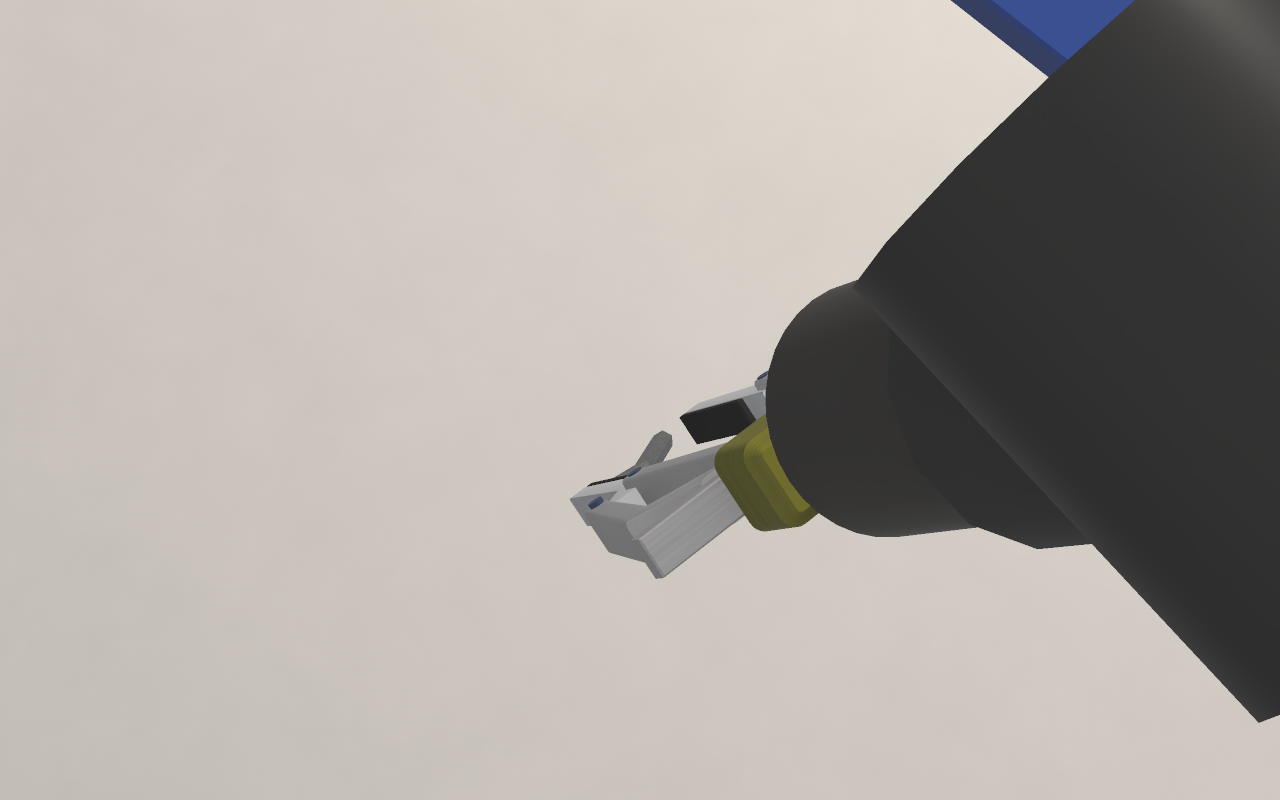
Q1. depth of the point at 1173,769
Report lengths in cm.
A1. 155.6 centimeters

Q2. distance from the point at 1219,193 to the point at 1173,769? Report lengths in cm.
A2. 126.1 centimeters

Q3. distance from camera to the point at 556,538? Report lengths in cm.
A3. 158.2 centimeters

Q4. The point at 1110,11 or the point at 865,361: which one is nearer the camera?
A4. The point at 865,361

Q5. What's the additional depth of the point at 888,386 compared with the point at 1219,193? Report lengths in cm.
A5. 9.6 centimeters

